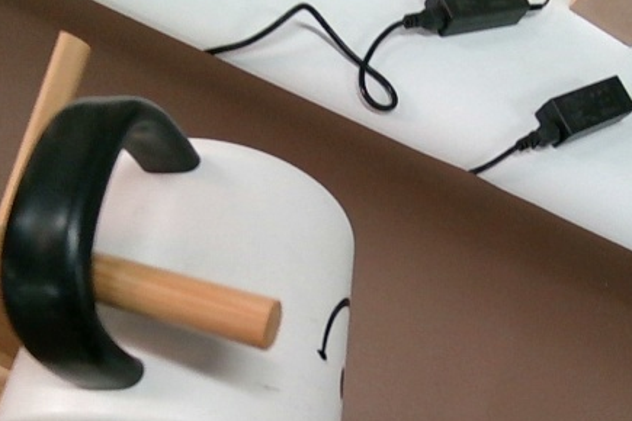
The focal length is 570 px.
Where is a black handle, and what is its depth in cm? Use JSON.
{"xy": [45, 273], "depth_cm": 9.1}
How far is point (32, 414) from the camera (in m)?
0.114
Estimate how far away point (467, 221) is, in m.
0.524
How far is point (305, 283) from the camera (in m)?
0.148
